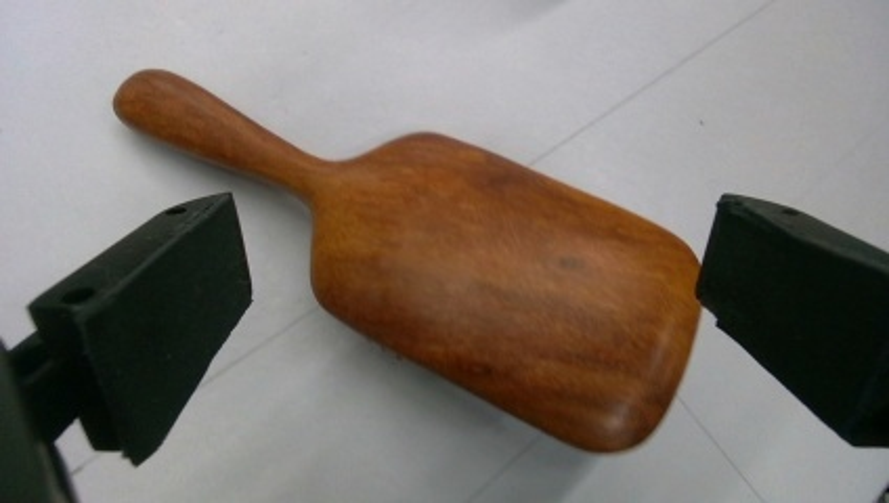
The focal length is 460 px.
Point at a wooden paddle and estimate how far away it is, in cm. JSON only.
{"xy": [495, 273], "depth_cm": 14.7}
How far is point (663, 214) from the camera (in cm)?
21.5
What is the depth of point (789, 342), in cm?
7.5
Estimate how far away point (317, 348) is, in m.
0.179
